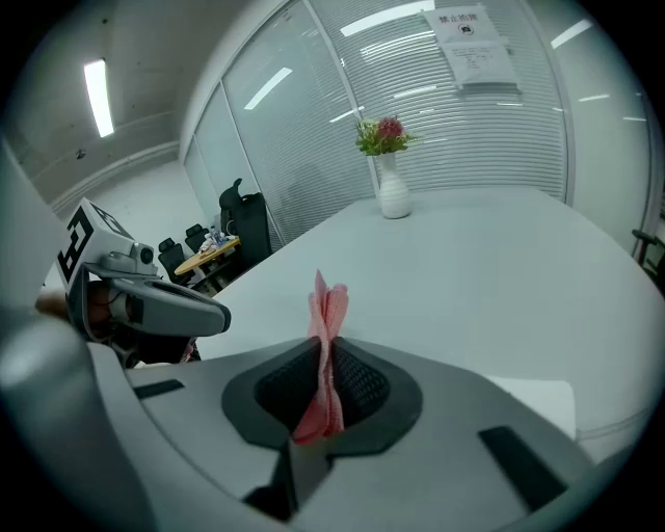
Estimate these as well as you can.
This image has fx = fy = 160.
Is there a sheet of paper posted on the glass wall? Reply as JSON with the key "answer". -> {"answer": "yes"}
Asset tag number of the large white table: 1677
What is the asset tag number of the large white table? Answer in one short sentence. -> The large white table's asset tag number is 1677.
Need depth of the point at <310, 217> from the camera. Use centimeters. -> 133.4
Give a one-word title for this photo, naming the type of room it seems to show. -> Office
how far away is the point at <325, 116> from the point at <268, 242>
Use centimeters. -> 92.4
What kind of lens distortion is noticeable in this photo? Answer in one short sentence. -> The photo has strong fisheye distortion, with straight lines bending and dark corners.
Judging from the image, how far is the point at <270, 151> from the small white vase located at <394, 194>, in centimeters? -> 124.7
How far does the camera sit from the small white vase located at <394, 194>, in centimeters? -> 44.5
